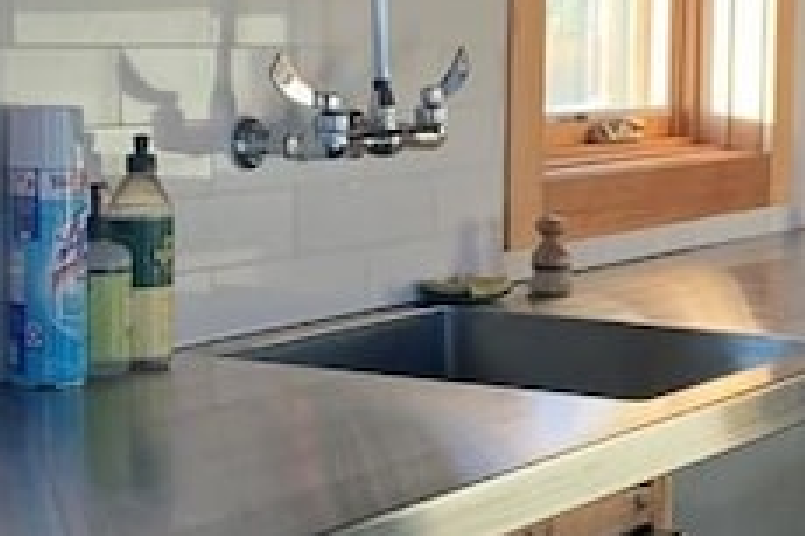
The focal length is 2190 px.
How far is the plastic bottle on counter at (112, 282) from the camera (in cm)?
207.8
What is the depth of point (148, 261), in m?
2.113
